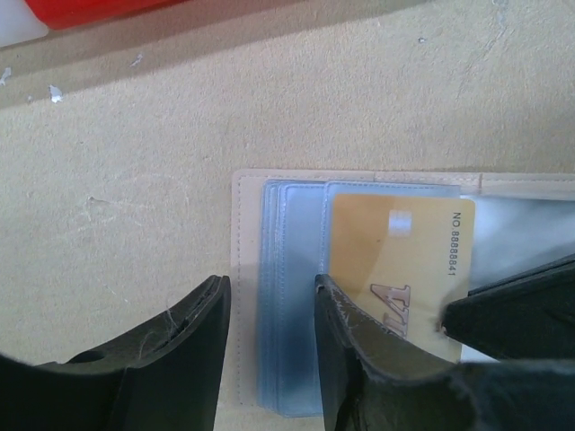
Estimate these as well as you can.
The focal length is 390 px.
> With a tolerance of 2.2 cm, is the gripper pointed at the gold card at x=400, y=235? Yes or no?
No
